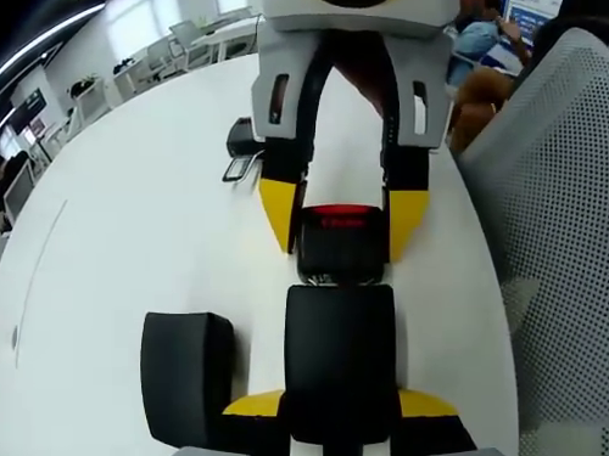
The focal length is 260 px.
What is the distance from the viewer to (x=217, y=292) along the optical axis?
0.157 m

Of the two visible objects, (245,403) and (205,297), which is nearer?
(245,403)

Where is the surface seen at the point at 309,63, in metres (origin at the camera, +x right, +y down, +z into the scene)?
(0.000, -0.087, 0.116)

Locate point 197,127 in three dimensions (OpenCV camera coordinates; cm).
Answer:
(-13.5, -13.0, 28.9)

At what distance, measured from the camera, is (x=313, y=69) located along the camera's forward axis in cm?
12.2

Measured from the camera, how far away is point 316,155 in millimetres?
222

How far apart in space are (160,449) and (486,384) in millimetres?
208

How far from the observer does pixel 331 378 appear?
0.094 m

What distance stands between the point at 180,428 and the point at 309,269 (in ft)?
0.375

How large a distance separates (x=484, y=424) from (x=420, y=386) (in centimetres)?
5.1

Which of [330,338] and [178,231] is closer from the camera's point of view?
[330,338]

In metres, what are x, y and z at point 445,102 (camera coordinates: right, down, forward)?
(0.067, -0.066, 0.104)

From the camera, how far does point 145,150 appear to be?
28.5cm

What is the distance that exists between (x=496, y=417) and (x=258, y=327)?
15.5 cm

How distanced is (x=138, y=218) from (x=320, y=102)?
0.759 ft

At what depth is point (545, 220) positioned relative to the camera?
0.115 metres

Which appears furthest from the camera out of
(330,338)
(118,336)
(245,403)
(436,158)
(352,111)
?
(352,111)

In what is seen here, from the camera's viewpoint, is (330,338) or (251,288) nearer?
(330,338)

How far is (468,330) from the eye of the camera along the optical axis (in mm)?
121

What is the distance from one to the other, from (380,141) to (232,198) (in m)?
0.141

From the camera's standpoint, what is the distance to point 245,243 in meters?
0.176

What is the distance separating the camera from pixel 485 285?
13.6cm

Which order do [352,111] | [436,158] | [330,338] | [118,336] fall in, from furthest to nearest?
[352,111] > [436,158] > [118,336] > [330,338]
